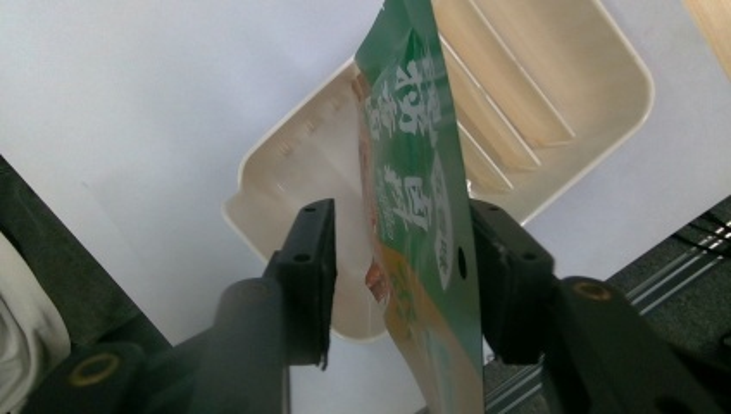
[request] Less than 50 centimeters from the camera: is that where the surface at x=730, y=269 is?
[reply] no
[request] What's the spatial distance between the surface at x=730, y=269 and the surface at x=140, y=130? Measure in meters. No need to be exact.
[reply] 1.44 meters
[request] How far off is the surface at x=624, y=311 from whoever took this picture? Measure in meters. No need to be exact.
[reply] 0.06 meters
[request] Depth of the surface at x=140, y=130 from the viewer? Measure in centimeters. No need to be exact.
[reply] 30 centimeters
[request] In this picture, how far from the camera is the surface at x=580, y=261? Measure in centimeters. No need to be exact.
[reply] 32 centimeters
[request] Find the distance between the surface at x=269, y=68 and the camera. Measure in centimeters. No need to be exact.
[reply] 29 centimeters
